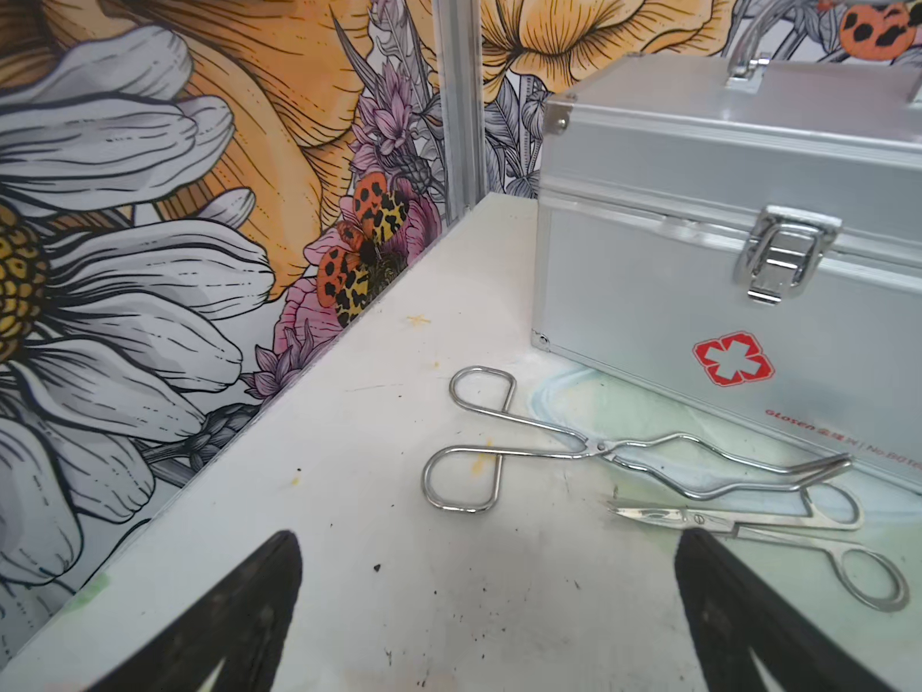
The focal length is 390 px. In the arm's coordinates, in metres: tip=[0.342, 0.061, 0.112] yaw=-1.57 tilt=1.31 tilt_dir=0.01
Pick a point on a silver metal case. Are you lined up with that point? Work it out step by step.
Silver metal case: pixel (792, 269)
Going straight down, the gripper lands at: (502, 659)
Error right in the image ≈ 0.136 m
Error up in the image ≈ 0.111 m
Image right, in the arm's axes = (cos(yaw), sin(yaw)) = (cos(-1.57), sin(-1.57)) = (0.001, -1.000)
Image up, in the arm's axes = (-sin(yaw), cos(yaw)) = (1.000, 0.001)
Move = error right × image right + error up × image up = 0.136 × (0.001, -1.000) + 0.111 × (1.000, 0.001) = (0.111, -0.136) m
Target = tip + move = (0.342, 0.061) + (0.111, -0.136) = (0.453, -0.075) m
Length of the move = √(0.111² + (-0.136)²) = 0.176 m
Lined up (within 0.02 m)? 0.176 ≥ 0.02, so no
